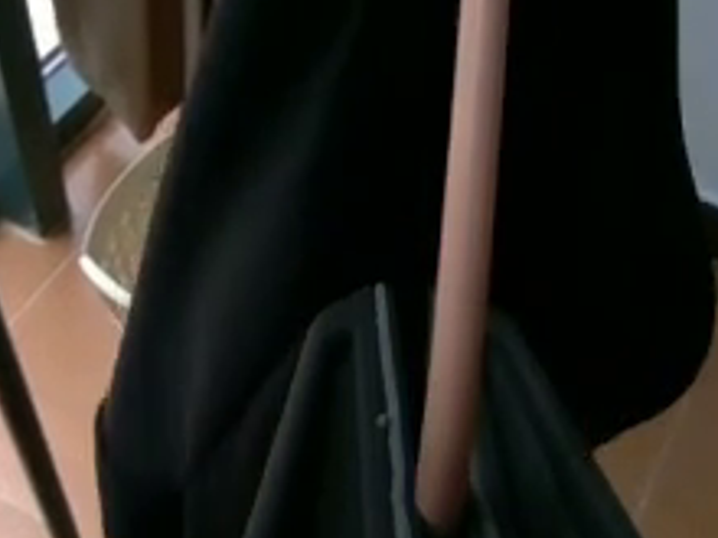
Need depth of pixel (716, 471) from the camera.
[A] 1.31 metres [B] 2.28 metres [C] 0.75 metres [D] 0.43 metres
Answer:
[A]
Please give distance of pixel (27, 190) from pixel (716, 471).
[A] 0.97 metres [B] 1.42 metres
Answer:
[A]
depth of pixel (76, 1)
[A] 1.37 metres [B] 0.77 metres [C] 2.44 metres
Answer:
[A]
